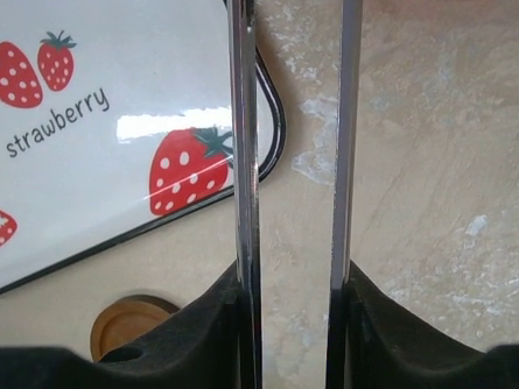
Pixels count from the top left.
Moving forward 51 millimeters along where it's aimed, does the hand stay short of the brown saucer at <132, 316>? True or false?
true
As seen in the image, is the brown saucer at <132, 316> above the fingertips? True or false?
False.
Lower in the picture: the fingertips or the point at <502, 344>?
In the picture, the point at <502, 344> appears lower than the fingertips.
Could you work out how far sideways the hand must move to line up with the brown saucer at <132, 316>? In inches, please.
Roughly 5.2 inches to the left for the brown saucer at <132, 316>.
